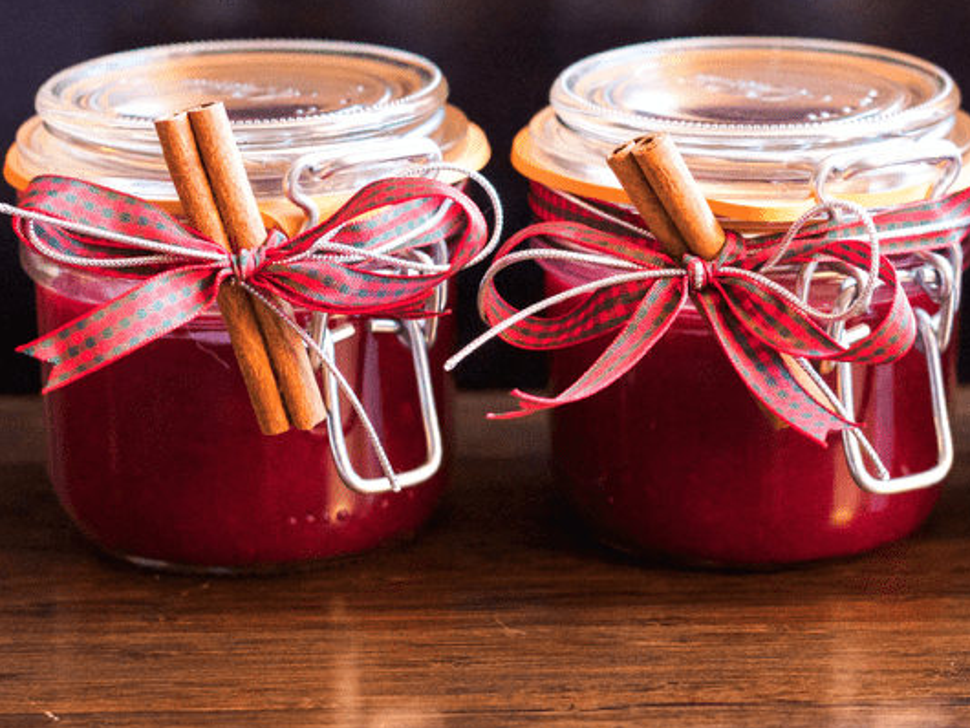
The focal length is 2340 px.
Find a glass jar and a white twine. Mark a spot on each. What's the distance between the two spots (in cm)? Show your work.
Glass jar: at (187, 381), depth ≈ 49.1 cm
White twine: at (308, 253), depth ≈ 47.1 cm
Difference in the image plane ≈ 4.0 cm
Depth difference = 49.1 - 47.1 = 2.0 cm
Distance = sqrt(difference in the image plane^2 + depth difference^2) = sqrt(4.0^2 + 2.0^2) = 4.5 cm
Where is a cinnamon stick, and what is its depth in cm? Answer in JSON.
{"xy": [227, 293], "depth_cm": 47.5}
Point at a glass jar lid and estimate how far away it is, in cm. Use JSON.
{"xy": [264, 114], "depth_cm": 51.4}
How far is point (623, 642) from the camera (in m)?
0.488
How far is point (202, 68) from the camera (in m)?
0.539
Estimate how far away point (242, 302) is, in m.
0.477
